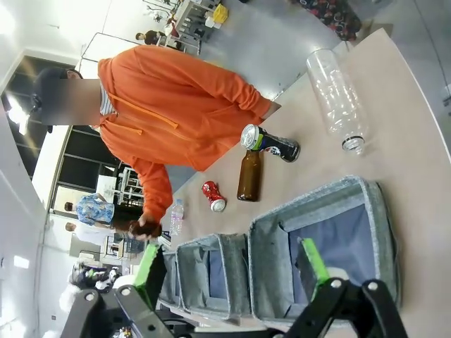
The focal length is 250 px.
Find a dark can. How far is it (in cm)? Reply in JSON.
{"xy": [256, 139], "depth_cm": 51.6}
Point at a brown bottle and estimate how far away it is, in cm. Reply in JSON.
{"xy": [248, 191], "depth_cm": 66.2}
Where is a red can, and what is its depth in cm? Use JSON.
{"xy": [210, 189], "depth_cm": 86.3}
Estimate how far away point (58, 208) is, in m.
4.991
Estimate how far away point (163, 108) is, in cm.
79.3
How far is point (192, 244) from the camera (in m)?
0.737
